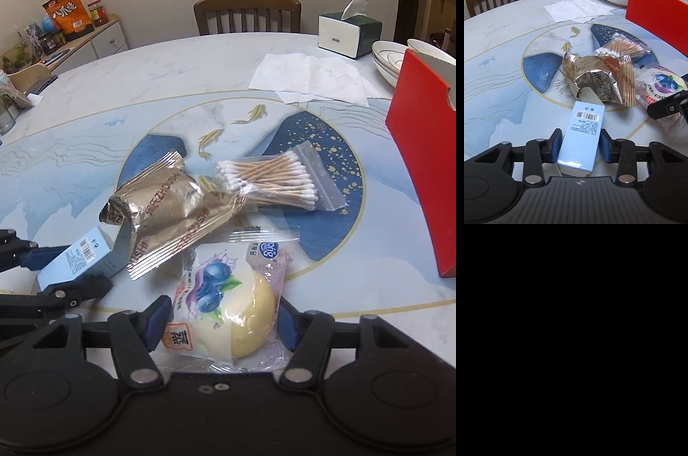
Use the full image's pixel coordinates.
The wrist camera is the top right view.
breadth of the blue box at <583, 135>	29 mm.
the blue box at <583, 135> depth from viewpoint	133 mm.
